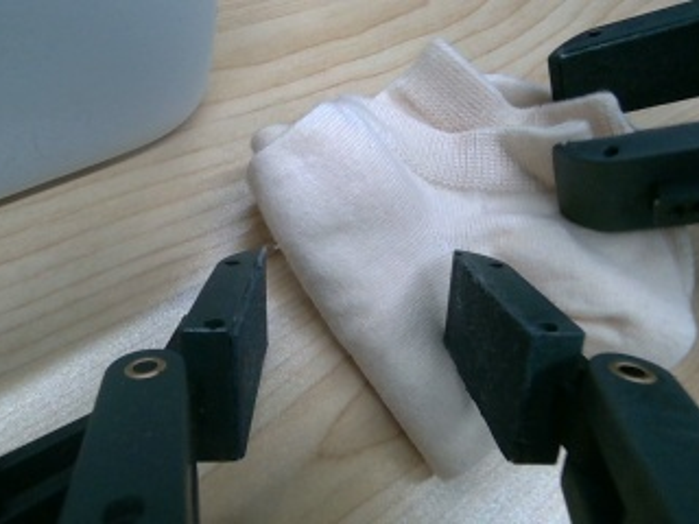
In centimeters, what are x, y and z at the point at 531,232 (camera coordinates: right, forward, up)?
(3.9, 10.6, 0.6)

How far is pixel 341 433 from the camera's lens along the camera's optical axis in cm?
10.3

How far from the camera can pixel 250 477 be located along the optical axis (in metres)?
0.09

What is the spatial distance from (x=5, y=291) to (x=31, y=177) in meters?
0.03

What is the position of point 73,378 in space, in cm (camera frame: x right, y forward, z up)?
(-5.7, 9.3, -2.4)

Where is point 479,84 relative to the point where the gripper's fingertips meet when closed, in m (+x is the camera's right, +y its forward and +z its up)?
(0.031, 0.006, 0.052)

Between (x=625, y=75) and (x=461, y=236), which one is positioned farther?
(x=625, y=75)

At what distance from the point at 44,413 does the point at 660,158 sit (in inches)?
4.94

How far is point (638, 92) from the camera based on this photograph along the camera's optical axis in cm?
13.1

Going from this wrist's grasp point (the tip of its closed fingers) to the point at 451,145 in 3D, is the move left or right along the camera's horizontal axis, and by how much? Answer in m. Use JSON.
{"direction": "right", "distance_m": 0.024}

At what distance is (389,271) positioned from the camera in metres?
0.10

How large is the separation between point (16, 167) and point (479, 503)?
126mm

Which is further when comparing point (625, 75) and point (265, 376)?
point (625, 75)

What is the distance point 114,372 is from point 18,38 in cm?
6.3

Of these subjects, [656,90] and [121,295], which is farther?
[656,90]

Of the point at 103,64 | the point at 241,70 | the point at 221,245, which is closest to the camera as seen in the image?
the point at 103,64

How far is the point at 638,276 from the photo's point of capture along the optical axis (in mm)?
103

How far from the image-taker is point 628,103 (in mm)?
133

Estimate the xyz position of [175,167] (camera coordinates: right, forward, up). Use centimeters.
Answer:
(-4.8, 12.6, 2.6)

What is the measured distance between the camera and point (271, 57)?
0.16 m

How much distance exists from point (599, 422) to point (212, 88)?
13.4 cm

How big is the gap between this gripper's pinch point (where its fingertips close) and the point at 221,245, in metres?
0.04

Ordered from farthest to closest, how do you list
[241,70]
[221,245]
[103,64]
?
[241,70]
[221,245]
[103,64]

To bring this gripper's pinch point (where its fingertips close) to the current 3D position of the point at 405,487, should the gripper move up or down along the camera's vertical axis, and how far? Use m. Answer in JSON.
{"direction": "down", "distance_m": 0.040}

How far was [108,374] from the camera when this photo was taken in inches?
2.39

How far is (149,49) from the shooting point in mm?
99

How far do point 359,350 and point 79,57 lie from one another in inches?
3.27
